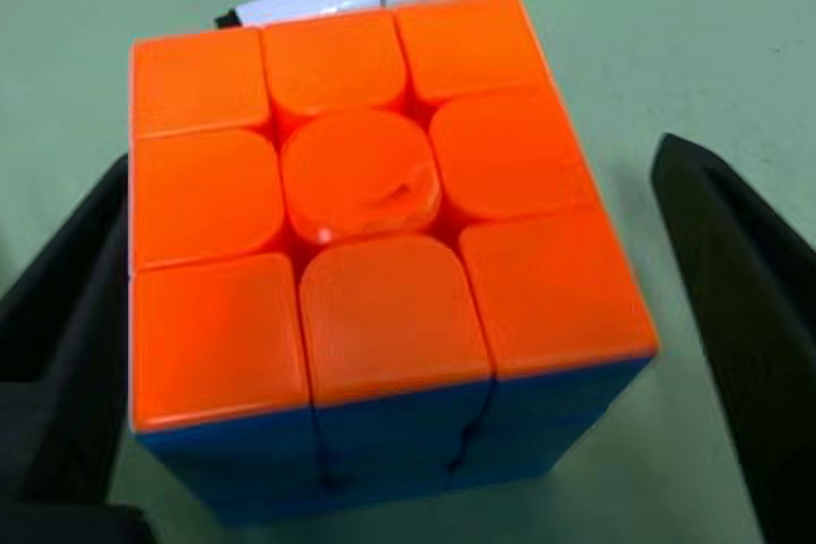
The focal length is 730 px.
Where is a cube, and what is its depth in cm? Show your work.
Position in the image: (355, 230)
Endpoints: (130, 291), (611, 226)
Span in pixels = √((611 − 130)² + (291 − 226)²) = 485 px
Physical span ≈ 5.4 cm
Distance = focal length × physical span / span in pixels = 730 × 5.4 / 485 = 8.1 cm
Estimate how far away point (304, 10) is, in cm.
16.1
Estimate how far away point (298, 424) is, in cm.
7.7
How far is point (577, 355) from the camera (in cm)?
7.4
